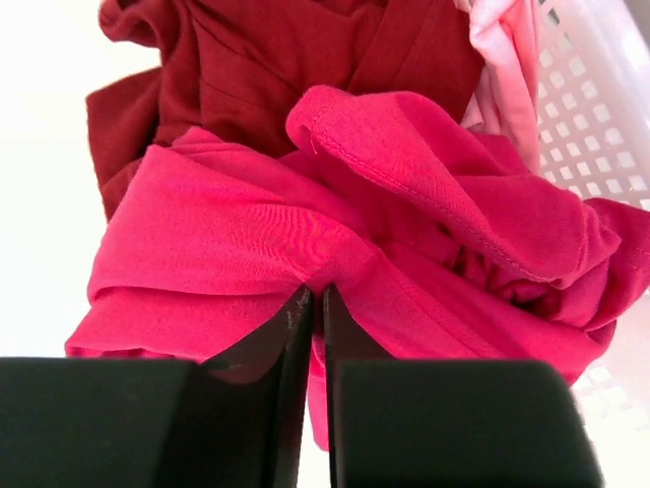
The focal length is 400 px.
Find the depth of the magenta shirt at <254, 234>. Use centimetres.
13.6
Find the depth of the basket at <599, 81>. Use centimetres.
17.0
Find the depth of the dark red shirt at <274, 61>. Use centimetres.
17.5
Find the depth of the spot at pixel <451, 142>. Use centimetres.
15.0
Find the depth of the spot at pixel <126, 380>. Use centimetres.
3.3
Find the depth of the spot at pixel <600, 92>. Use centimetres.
17.2
